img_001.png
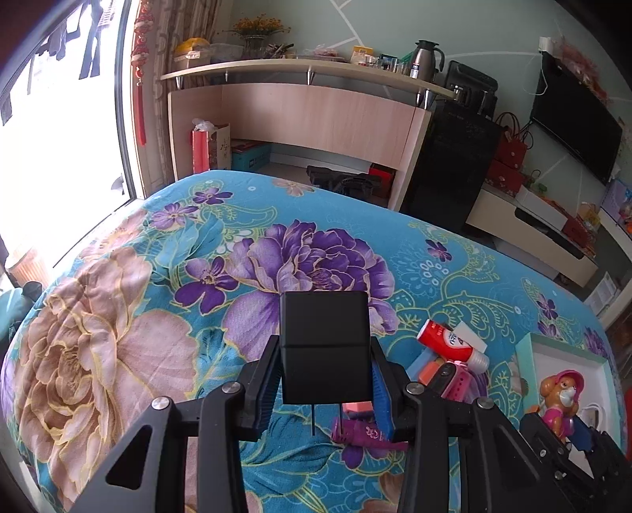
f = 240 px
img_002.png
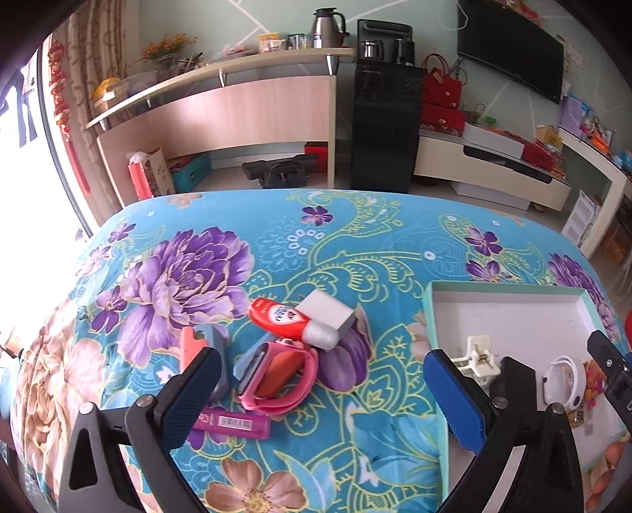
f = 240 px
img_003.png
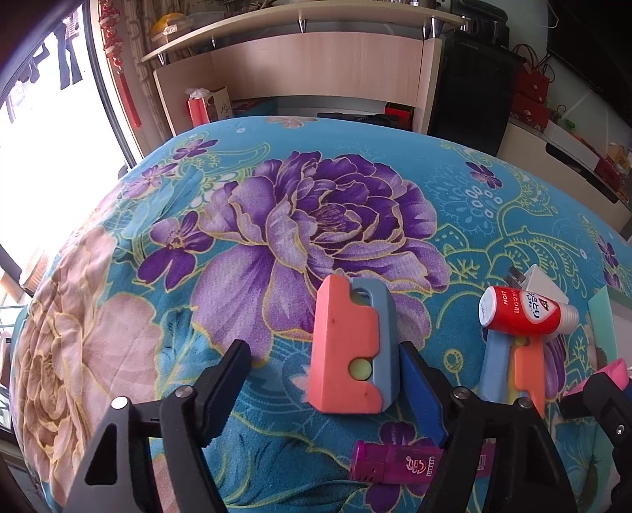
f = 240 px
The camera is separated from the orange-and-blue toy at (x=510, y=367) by 95 mm.
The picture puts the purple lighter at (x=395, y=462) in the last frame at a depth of 79 mm.
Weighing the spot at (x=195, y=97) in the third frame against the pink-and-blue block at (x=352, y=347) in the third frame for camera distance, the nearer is the pink-and-blue block at (x=352, y=347) in the third frame.
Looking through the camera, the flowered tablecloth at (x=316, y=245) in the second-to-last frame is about 288 mm away.
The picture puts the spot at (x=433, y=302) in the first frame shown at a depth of 260 mm.
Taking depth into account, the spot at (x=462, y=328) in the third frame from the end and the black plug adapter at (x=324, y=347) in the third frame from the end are 181 mm apart.
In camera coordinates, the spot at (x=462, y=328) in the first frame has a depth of 213 mm.
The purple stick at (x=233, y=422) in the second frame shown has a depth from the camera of 149 mm.
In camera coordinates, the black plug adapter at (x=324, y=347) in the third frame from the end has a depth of 104 mm.
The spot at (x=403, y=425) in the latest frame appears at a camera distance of 97 mm.
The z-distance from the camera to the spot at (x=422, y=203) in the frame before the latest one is 347 mm.
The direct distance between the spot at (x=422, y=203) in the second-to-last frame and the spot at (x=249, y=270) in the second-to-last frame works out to 277 mm.
